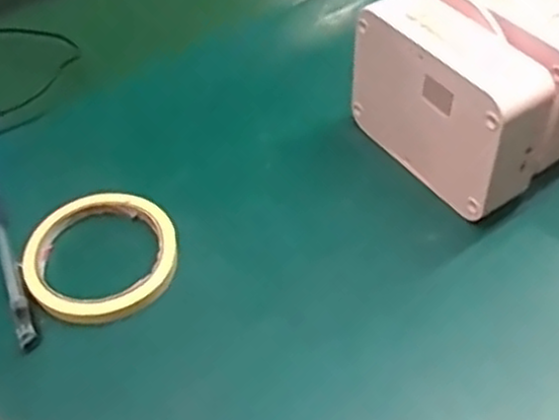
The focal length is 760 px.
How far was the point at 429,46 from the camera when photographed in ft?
1.453

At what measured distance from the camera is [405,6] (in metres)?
0.470

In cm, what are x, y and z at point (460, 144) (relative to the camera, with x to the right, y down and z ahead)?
(10.3, -3.7, 43.8)

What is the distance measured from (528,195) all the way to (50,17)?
0.479 m

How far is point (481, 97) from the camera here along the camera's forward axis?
16.37 inches

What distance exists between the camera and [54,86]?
1.850 ft

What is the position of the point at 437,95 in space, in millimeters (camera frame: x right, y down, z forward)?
(91, -66, 443)

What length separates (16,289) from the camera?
1.458 feet

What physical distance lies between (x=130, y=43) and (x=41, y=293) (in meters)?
0.403

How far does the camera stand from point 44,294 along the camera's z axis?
1.440ft

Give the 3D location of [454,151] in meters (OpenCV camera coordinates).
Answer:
(0.101, -0.034, 0.444)

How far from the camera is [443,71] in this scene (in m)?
0.435

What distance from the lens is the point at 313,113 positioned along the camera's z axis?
1.843ft

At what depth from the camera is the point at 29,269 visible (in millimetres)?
451
